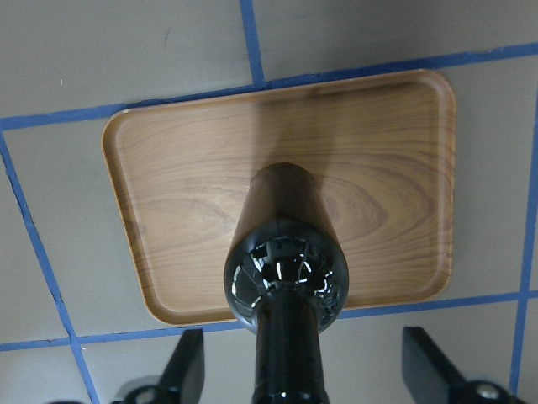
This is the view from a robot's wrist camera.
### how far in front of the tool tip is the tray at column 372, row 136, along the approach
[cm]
20.0 centimetres

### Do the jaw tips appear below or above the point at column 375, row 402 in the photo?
above

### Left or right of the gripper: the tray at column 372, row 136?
right

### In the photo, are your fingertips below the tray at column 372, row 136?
yes

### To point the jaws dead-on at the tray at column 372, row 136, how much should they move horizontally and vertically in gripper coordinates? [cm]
7.6 centimetres to the right, then 9.5 centimetres up

